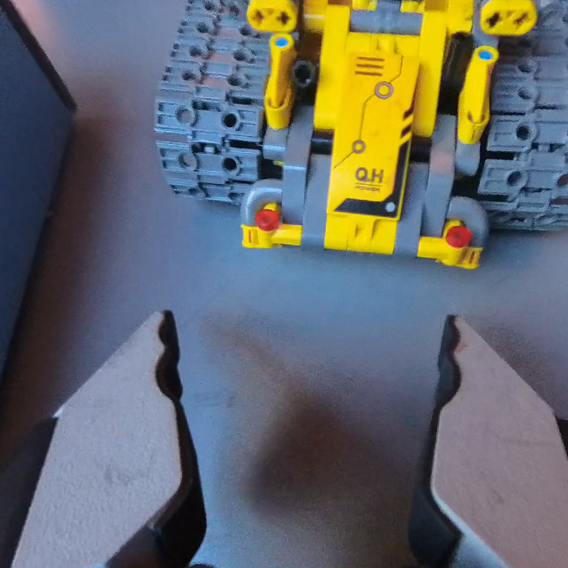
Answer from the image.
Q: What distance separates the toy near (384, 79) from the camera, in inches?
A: 5.8
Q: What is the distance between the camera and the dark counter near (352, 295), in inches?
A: 6.7
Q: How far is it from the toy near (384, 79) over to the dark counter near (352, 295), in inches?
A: 2.9
